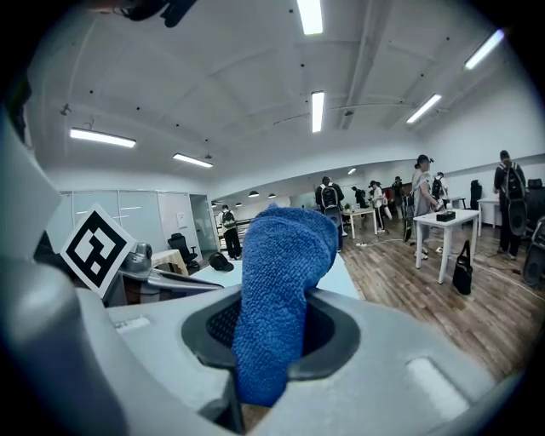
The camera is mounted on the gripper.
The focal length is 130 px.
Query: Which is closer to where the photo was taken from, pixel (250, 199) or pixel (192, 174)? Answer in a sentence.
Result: Between pixel (192, 174) and pixel (250, 199), the nearer to the camera turns out to be pixel (192, 174).
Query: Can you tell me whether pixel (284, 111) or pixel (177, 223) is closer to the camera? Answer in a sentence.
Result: Comparing pixel (284, 111) and pixel (177, 223), the smaller distance from the camera belongs to pixel (284, 111).
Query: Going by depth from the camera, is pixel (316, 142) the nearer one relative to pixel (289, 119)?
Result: no
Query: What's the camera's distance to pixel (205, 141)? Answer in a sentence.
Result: The camera sees pixel (205, 141) at a depth of 3.22 m.
